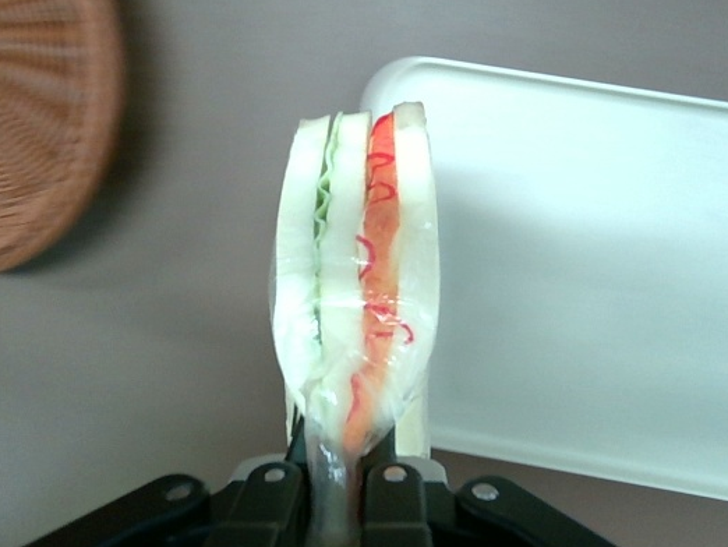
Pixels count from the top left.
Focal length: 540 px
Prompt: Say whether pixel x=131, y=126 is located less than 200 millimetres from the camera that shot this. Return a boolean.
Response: false

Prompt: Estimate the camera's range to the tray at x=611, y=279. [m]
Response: around 0.344 metres

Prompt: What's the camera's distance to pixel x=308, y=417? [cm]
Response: around 14.2 centimetres

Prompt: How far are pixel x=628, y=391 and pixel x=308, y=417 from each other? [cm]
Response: around 30.2 centimetres

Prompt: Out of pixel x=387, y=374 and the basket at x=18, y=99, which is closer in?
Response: pixel x=387, y=374

